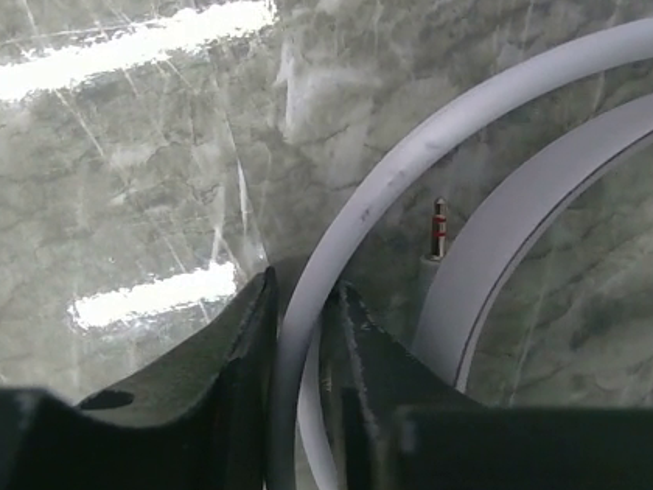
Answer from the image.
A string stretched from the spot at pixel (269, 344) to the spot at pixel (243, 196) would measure 3.7 cm.
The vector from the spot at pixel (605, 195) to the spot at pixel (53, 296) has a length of 14.0 cm.
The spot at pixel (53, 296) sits 15.7 cm from the camera.
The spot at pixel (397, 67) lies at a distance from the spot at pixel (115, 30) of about 6.5 cm.
